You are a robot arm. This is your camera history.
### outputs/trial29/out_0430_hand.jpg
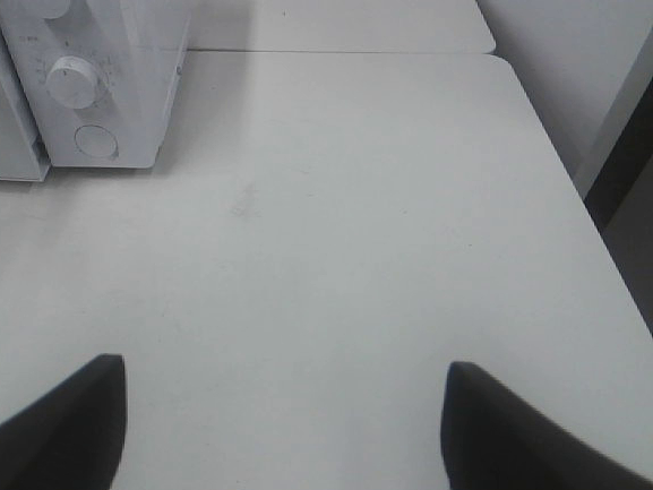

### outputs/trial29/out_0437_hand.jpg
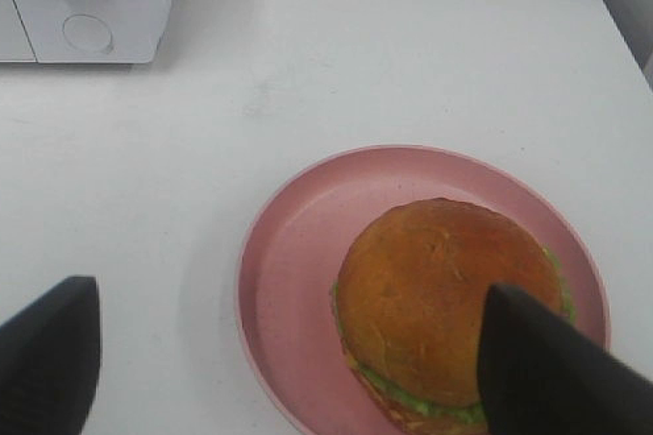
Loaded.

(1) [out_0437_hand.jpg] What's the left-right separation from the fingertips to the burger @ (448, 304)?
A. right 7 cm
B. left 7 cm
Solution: A
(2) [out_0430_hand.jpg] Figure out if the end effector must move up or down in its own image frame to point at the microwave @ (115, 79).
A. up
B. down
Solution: A
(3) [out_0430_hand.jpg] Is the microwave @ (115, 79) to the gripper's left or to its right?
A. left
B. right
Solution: A
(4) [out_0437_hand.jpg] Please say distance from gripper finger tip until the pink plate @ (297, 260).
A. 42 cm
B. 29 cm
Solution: B
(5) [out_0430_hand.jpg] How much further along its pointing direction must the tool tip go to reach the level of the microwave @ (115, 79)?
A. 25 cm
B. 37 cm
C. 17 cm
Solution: B
